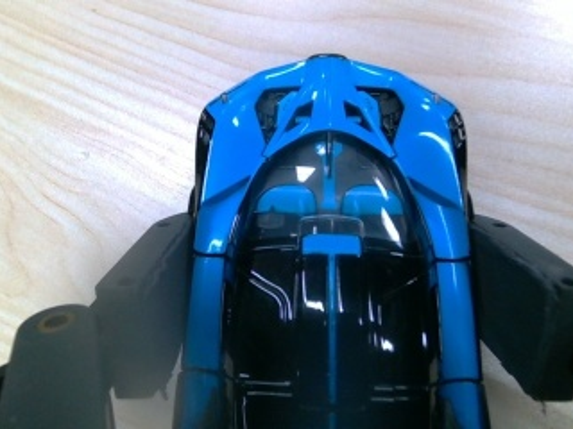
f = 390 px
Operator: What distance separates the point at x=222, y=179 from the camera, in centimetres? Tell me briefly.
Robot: The camera is separated from the point at x=222, y=179 by 8.4cm.
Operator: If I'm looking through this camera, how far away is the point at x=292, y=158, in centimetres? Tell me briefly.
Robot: The camera is separated from the point at x=292, y=158 by 8.4cm.
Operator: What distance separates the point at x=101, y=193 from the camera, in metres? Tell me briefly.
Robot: The point at x=101, y=193 appears at a camera distance of 0.129m.
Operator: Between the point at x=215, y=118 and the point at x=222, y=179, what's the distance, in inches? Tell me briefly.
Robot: Going straight from the point at x=215, y=118 to the point at x=222, y=179 covers 0.6in.
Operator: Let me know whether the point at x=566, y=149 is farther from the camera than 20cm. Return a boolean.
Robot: False
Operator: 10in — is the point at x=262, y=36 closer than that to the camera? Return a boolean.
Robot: True
